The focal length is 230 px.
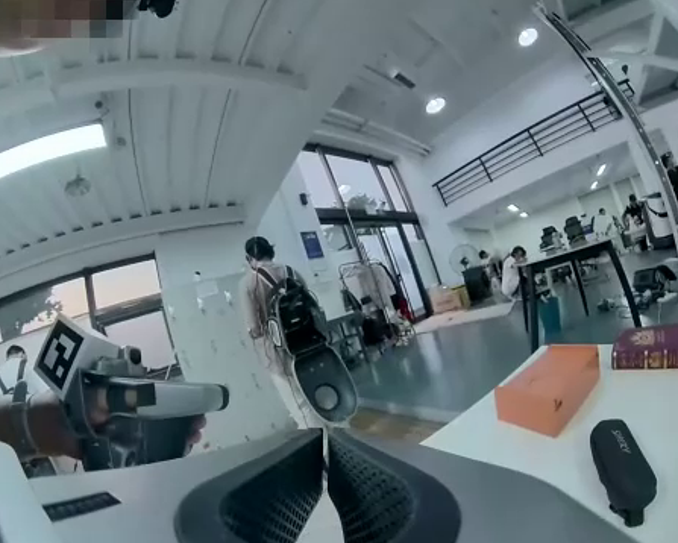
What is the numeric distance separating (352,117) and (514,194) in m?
3.89

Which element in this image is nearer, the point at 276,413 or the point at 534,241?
the point at 276,413

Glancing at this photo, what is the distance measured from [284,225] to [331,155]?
93.27 inches

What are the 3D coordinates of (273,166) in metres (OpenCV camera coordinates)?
(-0.661, -1.111, 2.291)

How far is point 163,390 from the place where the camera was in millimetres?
144

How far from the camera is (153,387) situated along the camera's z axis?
141mm

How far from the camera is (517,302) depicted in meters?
3.15

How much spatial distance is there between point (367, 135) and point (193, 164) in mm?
4170

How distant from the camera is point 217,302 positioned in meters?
2.02

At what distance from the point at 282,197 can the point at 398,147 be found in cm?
377.9

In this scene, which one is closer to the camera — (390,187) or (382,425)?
(382,425)

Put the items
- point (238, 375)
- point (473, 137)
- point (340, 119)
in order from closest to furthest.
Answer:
1. point (238, 375)
2. point (340, 119)
3. point (473, 137)

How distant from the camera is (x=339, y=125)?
4463 millimetres

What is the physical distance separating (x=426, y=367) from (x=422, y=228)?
4.15 m

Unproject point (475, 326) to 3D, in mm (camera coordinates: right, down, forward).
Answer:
(1885, 702, 2826)

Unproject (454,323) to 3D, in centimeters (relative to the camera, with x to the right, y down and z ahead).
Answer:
(183.8, 78.1, 335.5)

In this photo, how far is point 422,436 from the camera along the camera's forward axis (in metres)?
1.16

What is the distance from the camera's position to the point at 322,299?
10.441ft

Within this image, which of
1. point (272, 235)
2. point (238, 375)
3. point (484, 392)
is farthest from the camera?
point (272, 235)

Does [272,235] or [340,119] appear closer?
[272,235]

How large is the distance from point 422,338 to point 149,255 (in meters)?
3.93

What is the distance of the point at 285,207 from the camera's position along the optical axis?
11.284ft

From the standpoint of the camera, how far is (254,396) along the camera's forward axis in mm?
1893
